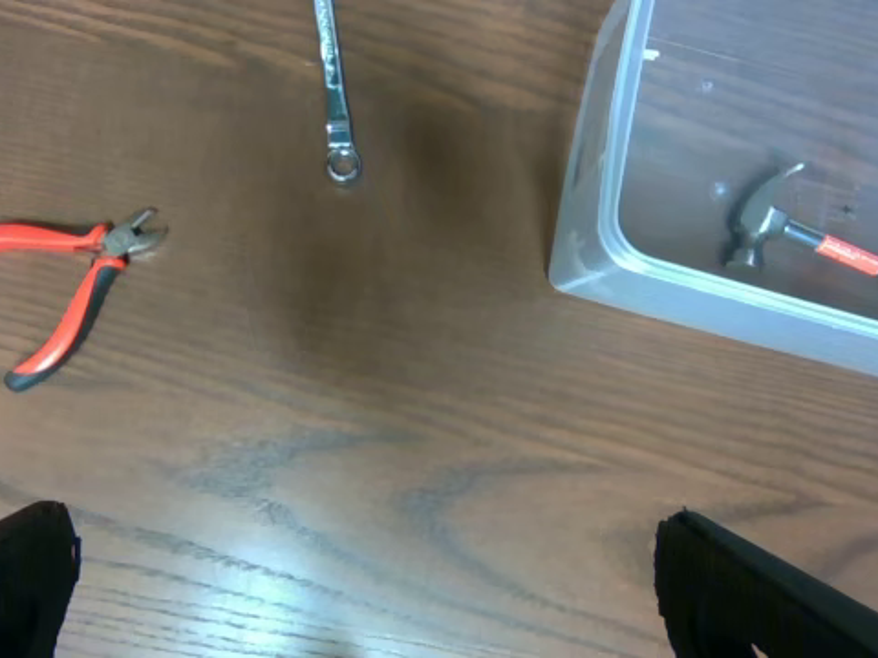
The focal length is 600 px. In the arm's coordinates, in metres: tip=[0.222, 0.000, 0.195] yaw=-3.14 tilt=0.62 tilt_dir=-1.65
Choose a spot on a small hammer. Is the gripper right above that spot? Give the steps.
Small hammer: at (760, 222)
Spot straight below the gripper: (341, 464)
Gap right in the picture ≈ 0.218 m
Gap up in the picture ≈ 0.128 m
Picture right, in the arm's axes = (cos(yaw), sin(yaw)) = (cos(-3.14), sin(-3.14)) = (-1.000, -0.002)
Picture up, in the arm's axes = (-sin(yaw), cos(yaw)) = (0.002, -1.000)
Move = gap right × picture right + gap up × picture up = 0.218 × (-1.000, -0.002) + 0.128 × (0.002, -1.000) = (-0.218, -0.128) m
New position = tip + move = (0.222, 0.000) + (-0.218, -0.128) = (0.004, -0.128) m
Length of the move = √((-0.218)² + (-0.128)²) = 0.253 m
Lined up (within 0.02 m)? 0.253 ≥ 0.02, so no
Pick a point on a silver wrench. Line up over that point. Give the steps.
Silver wrench: at (341, 148)
Spot straight below the gripper: (341, 464)
Gap right in the picture ≈ -0.004 m
Gap up in the picture ≈ 0.165 m
Picture right, in the arm's axes = (cos(yaw), sin(yaw)) = (cos(-3.14), sin(-3.14)) = (-1.000, -0.002)
Picture up, in the arm's axes = (-sin(yaw), cos(yaw)) = (0.002, -1.000)
Move = gap right × picture right + gap up × picture up = -0.004 × (-1.000, -0.002) + 0.165 × (0.002, -1.000) = (0.004, -0.165) m
New position = tip + move = (0.222, 0.000) + (0.004, -0.165) = (0.226, -0.165) m
Length of the move = √(0.004² + (-0.165)²) = 0.165 m
Already lined up (within 0.02 m)? 0.165 ≥ 0.02, so no
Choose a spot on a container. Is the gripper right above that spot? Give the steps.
Container: at (749, 88)
Spot straight below the gripper: (341, 464)
Gap right in the picture ≈ 0.228 m
Gap up in the picture ≈ 0.213 m
Picture right, in the arm's axes = (cos(yaw), sin(yaw)) = (cos(-3.14), sin(-3.14)) = (-1.000, -0.002)
Picture up, in the arm's axes = (-sin(yaw), cos(yaw)) = (0.002, -1.000)
Move = gap right × picture right + gap up × picture up = 0.228 × (-1.000, -0.002) + 0.213 × (0.002, -1.000) = (-0.228, -0.213) m
New position = tip + move = (0.222, 0.000) + (-0.228, -0.213) = (-0.006, -0.213) m
Length of the move = √((-0.228)² + (-0.213)²) = 0.312 m
Lined up (within 0.02 m)? 0.312 ≥ 0.02, so no
